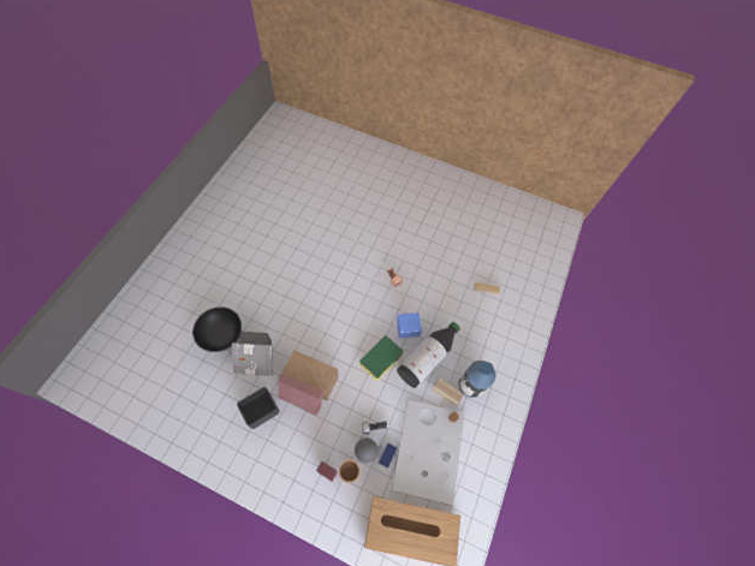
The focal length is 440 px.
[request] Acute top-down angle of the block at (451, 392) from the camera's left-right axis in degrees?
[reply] 35
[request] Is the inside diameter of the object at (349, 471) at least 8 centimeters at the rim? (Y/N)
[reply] N
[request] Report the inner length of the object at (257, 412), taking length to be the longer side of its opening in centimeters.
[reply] 7
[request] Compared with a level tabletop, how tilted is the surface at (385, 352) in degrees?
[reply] 0
